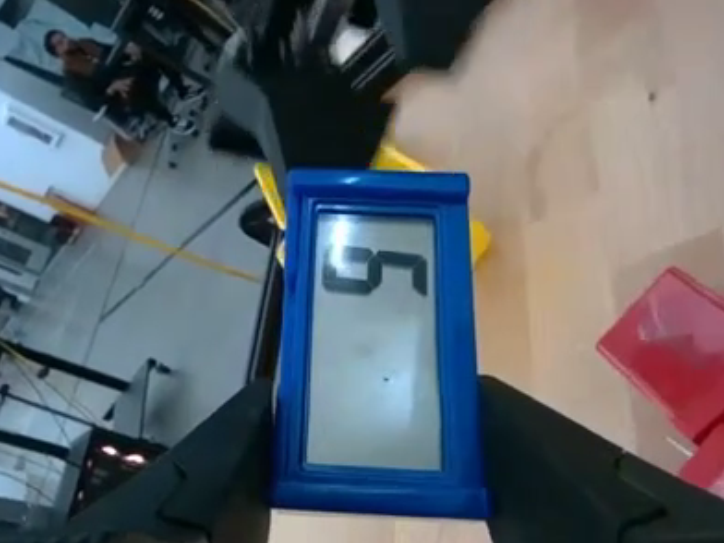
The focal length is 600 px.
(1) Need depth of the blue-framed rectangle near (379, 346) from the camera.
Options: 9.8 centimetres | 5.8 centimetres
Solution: 9.8 centimetres
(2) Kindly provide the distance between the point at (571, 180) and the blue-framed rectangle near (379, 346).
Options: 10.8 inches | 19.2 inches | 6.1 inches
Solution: 10.8 inches
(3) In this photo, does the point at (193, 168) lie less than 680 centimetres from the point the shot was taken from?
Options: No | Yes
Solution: Yes
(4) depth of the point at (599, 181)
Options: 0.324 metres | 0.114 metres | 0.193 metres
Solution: 0.324 metres
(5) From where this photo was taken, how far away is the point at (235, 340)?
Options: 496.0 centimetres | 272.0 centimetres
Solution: 272.0 centimetres
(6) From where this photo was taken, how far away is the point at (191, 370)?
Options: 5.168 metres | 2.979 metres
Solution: 2.979 metres
